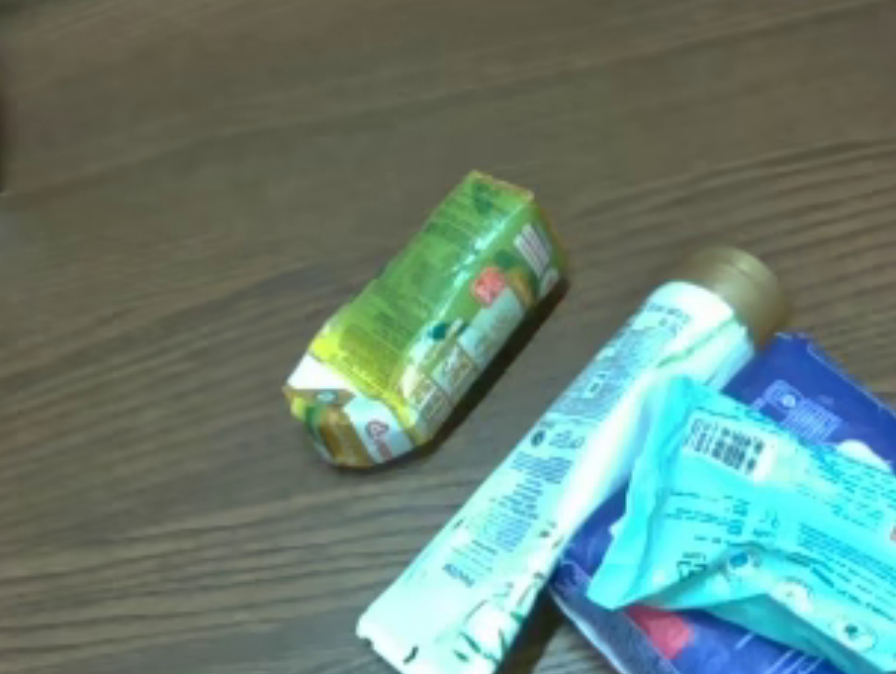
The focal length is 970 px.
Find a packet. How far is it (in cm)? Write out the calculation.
Location: (402, 351)
Edge pixels: (316, 446), (539, 212)
Size in pixels = √((539 - 316)² + (446 - 212)²) = 323 px
True size ≈ 13.4 cm
Depth = focal length × true size / size in pixels = 970 × 13.4 / 323 = 40.2 cm
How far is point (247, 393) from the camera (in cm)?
44.6
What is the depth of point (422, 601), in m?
0.360
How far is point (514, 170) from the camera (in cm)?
48.3
